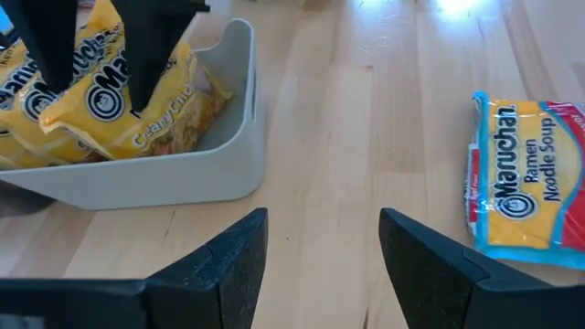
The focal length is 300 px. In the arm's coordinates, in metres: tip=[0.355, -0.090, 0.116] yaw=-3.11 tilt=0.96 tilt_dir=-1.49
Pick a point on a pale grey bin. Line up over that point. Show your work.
Pale grey bin: at (214, 174)
Going straight down, the gripper lands at: (323, 292)
Offset right in the picture ~ -0.073 m
Offset up in the picture ~ 0.069 m
Picture right, in the arm's axes = (cos(yaw), sin(yaw)) = (cos(-3.11), sin(-3.11)) = (-1.000, -0.032)
Picture up, in the arm's axes = (-sin(yaw), cos(yaw)) = (0.032, -1.000)
Move = offset right * picture right + offset up * picture up = -0.073 * (-1.000, -0.032) + 0.069 * (0.032, -1.000) = (0.075, -0.067) m
Goal = tip + move = (0.355, -0.090) + (0.075, -0.067) = (0.430, -0.157) m
Length of the move = sqrt(0.075**2 + (-0.067)**2) = 0.101 m
Lined up to begin with (within 0.02 m)? 0.101 >= 0.02, so no
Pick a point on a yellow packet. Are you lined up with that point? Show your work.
Yellow packet: at (129, 132)
Going straight down, the gripper lands at: (323, 292)
Offset right in the picture ~ -0.123 m
Offset up in the picture ~ 0.085 m
Picture right, in the arm's axes = (cos(yaw), sin(yaw)) = (cos(-3.11), sin(-3.11)) = (-1.000, -0.032)
Picture up, in the arm's axes = (-sin(yaw), cos(yaw)) = (0.032, -1.000)
Move = offset right * picture right + offset up * picture up = -0.123 * (-1.000, -0.032) + 0.085 * (0.032, -1.000) = (0.126, -0.081) m
Goal = tip + move = (0.355, -0.090) + (0.126, -0.081) = (0.481, -0.171) m
Length of the move = sqrt(0.126**2 + (-0.081)**2) = 0.150 m
Lined up (within 0.02 m)? 0.150 >= 0.02, so no
